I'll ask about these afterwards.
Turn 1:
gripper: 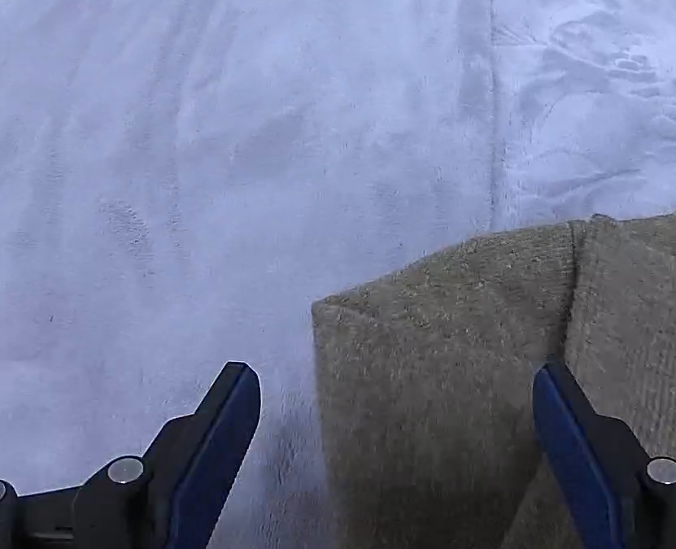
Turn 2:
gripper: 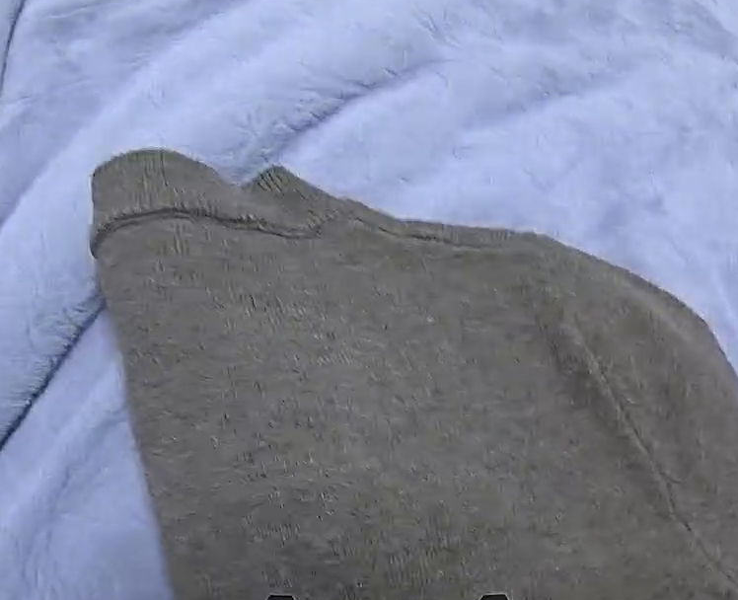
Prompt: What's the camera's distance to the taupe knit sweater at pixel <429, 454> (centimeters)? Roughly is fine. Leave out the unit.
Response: 17

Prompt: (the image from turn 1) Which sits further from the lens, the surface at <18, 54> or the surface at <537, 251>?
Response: surface at <18, 54>

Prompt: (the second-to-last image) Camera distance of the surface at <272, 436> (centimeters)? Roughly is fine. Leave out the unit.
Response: 16

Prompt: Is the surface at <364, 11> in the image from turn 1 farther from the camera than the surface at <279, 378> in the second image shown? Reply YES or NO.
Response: YES

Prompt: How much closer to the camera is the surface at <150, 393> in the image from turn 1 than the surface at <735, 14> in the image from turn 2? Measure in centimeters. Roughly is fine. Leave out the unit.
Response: 27

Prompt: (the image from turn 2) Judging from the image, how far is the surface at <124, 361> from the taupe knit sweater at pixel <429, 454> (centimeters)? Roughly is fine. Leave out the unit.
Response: 9

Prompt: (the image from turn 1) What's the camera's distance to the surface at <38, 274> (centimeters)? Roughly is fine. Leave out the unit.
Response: 18

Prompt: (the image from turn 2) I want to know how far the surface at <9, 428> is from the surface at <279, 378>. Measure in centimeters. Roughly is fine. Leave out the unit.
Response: 10

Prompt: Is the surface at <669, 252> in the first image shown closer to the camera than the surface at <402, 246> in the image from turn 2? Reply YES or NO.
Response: YES

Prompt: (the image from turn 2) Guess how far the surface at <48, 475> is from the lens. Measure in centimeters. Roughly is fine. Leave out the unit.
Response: 17

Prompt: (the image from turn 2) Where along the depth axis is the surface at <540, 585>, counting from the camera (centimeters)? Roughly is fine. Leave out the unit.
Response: 16

